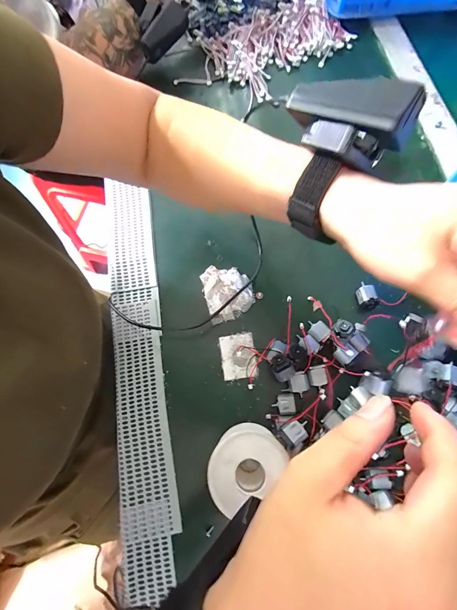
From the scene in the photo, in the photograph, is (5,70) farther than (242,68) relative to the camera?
No

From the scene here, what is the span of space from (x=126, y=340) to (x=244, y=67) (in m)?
0.42

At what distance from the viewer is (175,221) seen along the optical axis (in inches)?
14.61

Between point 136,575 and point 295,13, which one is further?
point 295,13

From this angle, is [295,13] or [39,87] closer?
[39,87]

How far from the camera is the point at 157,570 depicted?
26.2cm

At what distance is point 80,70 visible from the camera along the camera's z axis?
0.22 metres

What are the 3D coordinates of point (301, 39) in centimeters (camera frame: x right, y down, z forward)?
(10.9, -39.6, 44.4)

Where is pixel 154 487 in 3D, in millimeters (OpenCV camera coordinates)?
(-70, 173, 282)

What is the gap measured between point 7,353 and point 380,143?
247 millimetres

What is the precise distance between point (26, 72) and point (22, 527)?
40.7cm

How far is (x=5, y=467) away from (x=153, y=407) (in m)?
0.14

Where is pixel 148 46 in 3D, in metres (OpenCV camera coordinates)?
(-0.106, -0.341, 0.393)

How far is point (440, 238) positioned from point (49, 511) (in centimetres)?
42.2

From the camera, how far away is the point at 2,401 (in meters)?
0.17

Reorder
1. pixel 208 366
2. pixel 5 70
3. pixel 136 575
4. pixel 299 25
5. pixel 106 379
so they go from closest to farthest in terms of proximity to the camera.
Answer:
pixel 5 70 → pixel 136 575 → pixel 106 379 → pixel 208 366 → pixel 299 25

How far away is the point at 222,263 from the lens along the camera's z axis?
353 mm

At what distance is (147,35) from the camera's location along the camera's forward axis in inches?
15.32

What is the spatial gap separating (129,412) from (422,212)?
295 millimetres

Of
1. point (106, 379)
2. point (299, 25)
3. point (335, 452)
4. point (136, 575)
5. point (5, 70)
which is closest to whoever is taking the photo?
point (335, 452)

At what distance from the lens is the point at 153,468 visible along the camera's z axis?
28.7cm

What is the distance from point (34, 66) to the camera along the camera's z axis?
0.600 feet

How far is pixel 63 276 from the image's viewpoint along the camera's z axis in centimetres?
22.7
